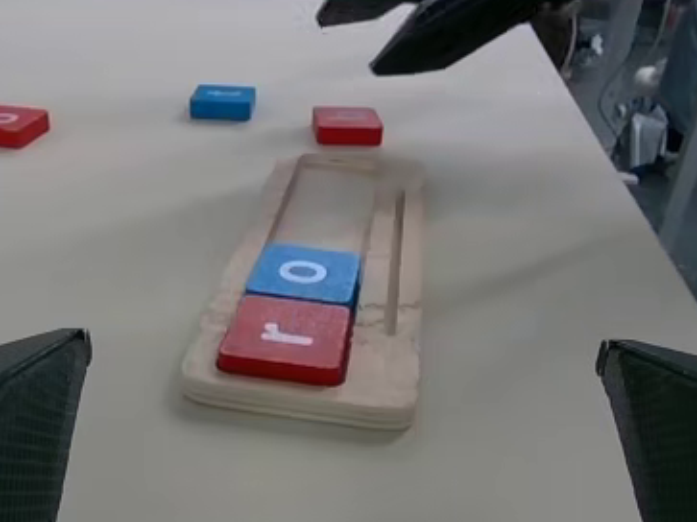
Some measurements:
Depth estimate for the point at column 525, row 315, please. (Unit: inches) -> Maybe 9.4 in.
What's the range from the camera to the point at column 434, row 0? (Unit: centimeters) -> Approximately 28.7 cm.
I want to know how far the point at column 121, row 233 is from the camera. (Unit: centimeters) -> That's 26.4 cm.
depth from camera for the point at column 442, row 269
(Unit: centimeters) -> Close to 26.1 cm.
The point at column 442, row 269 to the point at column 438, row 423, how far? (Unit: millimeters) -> It's about 82 mm.
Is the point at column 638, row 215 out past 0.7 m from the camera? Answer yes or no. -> No.
